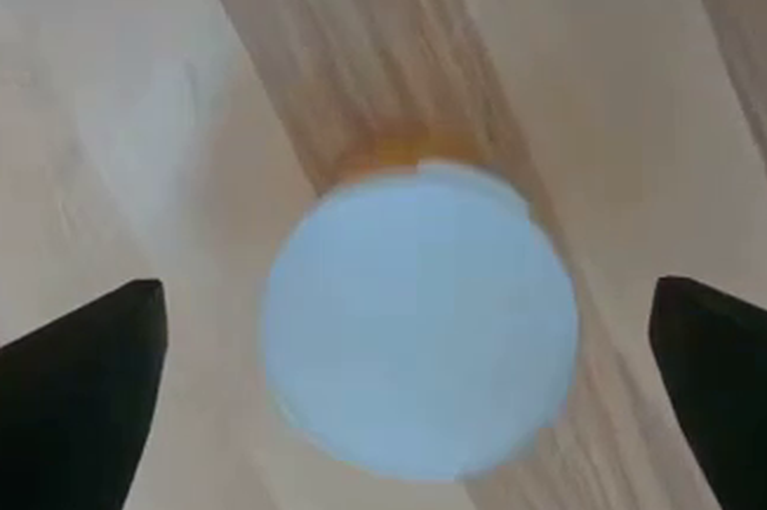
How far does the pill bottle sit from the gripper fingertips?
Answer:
0.005 metres.
